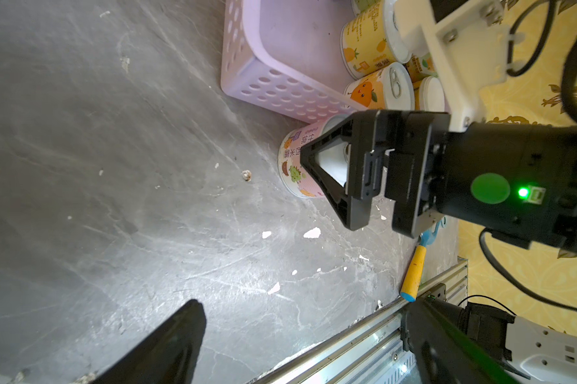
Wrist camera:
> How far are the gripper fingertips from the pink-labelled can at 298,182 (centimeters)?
About 13.1 centimeters
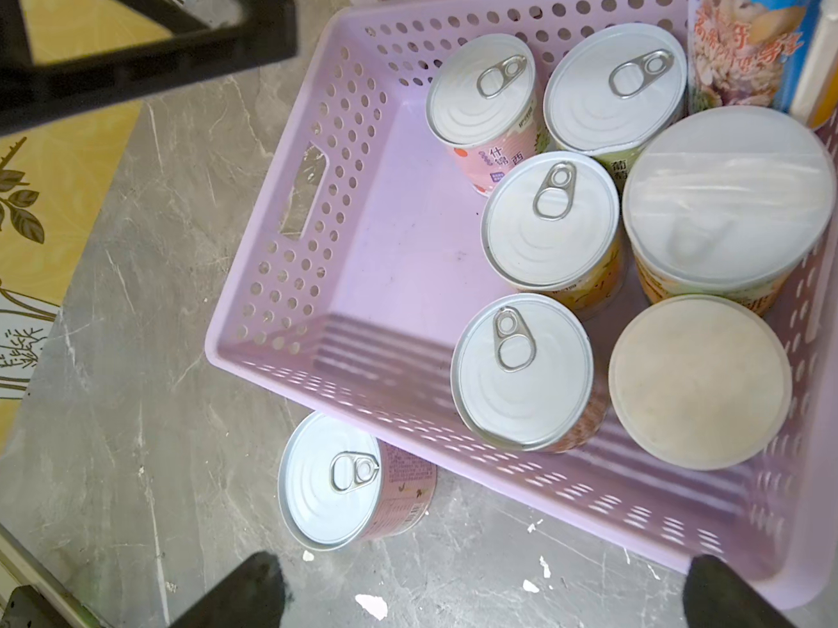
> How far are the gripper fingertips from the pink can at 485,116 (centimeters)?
About 24.9 centimeters
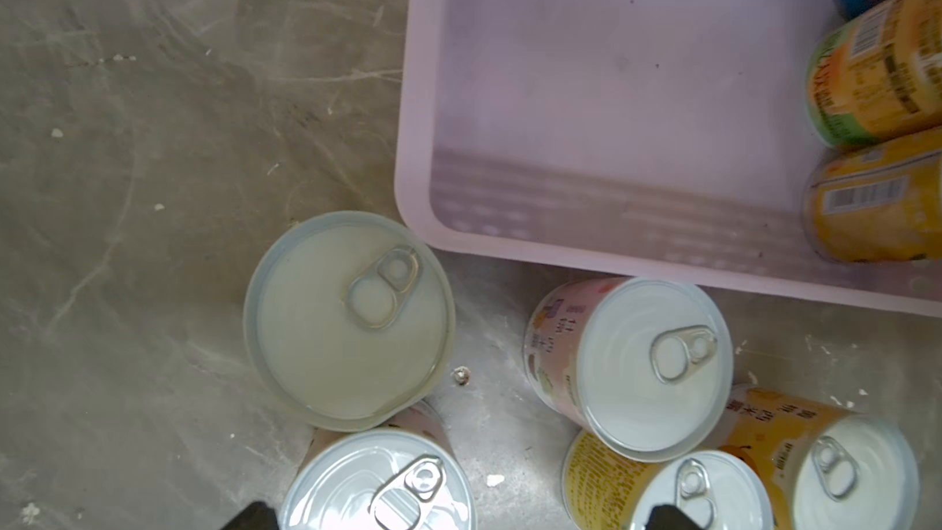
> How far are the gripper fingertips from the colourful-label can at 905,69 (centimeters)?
About 30.7 centimeters
